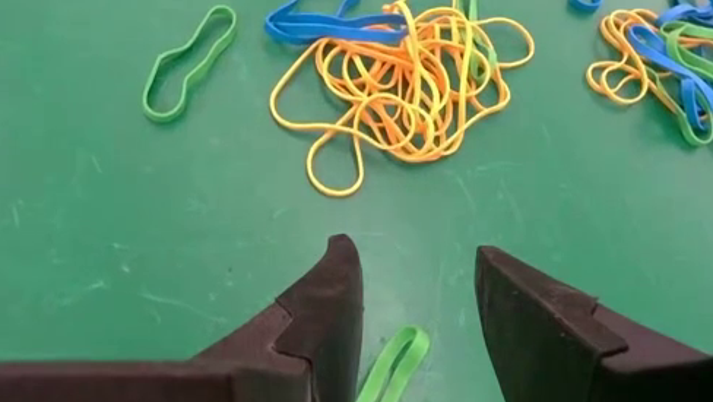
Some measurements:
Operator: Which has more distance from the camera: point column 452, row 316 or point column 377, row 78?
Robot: Point column 377, row 78
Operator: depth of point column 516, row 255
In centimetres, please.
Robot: 22.2 centimetres
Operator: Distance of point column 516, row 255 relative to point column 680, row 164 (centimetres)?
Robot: 12.7 centimetres
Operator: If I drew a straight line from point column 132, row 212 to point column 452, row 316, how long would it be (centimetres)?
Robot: 14.3 centimetres
